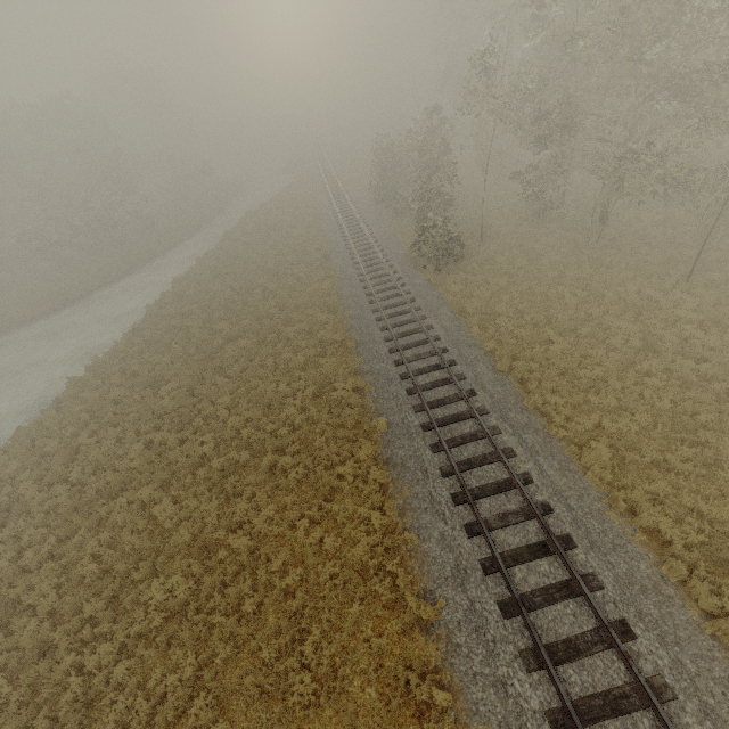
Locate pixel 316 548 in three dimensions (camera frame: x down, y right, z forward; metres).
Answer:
(5.69, -1.50, 11.28)

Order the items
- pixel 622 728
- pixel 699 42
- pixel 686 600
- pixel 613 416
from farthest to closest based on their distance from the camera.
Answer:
pixel 699 42
pixel 613 416
pixel 686 600
pixel 622 728

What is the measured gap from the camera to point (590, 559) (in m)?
9.12

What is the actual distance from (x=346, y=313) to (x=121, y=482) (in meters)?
13.2

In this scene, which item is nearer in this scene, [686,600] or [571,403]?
[686,600]

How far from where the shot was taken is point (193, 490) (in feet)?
45.0

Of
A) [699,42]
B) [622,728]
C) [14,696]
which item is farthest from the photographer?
[699,42]

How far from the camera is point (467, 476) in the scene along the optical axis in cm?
1152

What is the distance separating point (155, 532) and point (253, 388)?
288 inches

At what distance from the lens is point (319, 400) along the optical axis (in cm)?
1639

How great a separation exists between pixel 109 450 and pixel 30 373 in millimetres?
14806

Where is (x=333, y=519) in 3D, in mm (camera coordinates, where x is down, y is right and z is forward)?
(5145, -1037, 12062)

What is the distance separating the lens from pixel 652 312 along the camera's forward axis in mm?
16172

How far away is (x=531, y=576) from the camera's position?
909 cm

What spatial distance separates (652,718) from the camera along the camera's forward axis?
694 centimetres

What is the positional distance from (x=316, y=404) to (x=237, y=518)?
5.40 m

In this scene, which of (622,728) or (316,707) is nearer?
(622,728)

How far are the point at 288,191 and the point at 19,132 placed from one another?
26604 mm

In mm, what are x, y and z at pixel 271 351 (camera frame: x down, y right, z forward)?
(-717, -5082, 19953)
